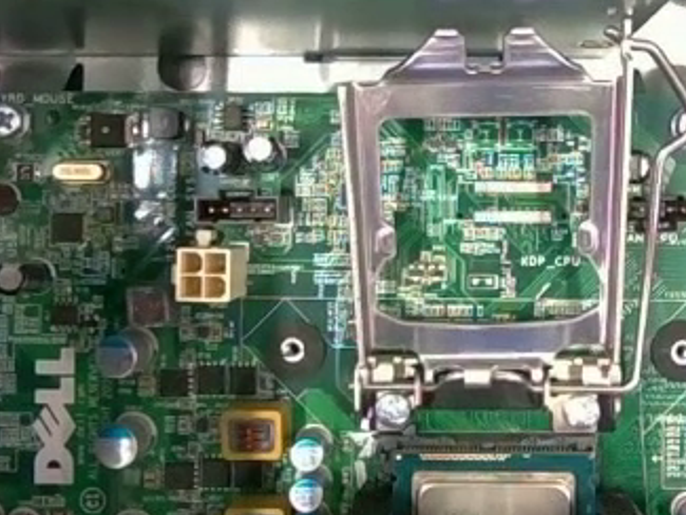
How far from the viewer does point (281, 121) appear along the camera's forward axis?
16.3cm

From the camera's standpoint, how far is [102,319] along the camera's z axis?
0.17 meters

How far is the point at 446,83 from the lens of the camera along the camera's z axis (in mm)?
132

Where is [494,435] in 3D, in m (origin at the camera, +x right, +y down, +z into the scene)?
(0.029, 0.034, 0.158)

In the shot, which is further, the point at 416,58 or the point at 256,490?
the point at 256,490

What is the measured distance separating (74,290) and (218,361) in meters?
0.03

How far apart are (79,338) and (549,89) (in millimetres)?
103

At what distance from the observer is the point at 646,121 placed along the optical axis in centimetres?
15.4

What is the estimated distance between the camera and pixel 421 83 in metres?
0.13

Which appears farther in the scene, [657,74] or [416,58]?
[657,74]

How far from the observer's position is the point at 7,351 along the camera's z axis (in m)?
0.17

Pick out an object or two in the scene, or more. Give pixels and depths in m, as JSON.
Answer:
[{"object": "green motherboard", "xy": [91, 313], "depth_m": 0.170}]

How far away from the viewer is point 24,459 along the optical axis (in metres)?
0.17

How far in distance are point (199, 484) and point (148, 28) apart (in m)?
0.09

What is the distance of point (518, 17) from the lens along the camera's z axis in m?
0.13

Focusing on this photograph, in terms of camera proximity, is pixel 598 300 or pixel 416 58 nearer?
pixel 416 58

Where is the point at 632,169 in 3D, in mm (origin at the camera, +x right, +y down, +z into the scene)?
(52, -16, 145)

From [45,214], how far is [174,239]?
2.6cm
